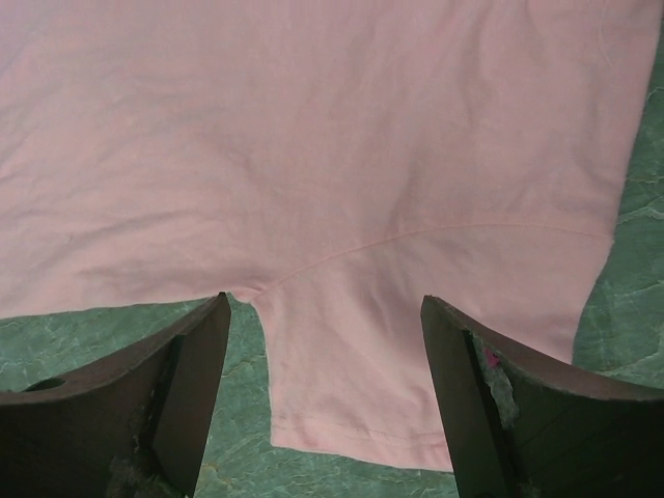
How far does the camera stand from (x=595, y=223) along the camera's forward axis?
0.704ft

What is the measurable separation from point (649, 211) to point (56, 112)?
38.6cm

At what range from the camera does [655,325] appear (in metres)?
0.21

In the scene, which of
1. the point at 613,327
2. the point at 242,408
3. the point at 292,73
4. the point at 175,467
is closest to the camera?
the point at 175,467

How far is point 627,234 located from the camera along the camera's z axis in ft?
0.70

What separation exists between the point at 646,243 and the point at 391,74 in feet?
0.55

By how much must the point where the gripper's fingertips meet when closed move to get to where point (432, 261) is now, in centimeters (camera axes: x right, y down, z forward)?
(6.2, -1.4, 8.9)

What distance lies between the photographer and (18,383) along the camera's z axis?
12.82 inches

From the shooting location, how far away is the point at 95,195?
0.954 ft

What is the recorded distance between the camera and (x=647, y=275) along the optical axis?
0.694 ft

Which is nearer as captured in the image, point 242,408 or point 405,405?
point 405,405

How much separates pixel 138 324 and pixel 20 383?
0.13 metres

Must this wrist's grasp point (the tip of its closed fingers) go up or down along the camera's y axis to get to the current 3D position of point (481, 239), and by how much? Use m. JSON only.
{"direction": "up", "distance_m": 0.027}

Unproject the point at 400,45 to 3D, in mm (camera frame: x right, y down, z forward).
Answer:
(41, -119, 234)

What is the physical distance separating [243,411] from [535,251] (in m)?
0.21

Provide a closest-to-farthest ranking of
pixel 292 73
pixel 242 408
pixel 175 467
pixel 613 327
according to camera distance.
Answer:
pixel 175 467 → pixel 613 327 → pixel 292 73 → pixel 242 408

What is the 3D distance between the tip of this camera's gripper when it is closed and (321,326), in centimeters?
10.9

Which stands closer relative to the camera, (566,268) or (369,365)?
(566,268)

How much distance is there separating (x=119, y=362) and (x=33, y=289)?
290 mm

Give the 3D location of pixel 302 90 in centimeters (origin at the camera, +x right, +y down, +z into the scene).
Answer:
(-1.7, -9.8, 25.0)

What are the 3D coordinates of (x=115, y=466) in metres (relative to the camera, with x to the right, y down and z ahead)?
(-0.038, 0.038, 0.071)

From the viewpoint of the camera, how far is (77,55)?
11.33 inches

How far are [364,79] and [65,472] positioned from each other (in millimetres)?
233

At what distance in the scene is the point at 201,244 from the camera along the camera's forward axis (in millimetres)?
271

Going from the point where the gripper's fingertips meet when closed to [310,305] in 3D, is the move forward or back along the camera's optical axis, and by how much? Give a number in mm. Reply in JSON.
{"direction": "forward", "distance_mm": 107}

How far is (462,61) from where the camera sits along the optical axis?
226mm

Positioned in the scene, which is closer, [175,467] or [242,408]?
[175,467]
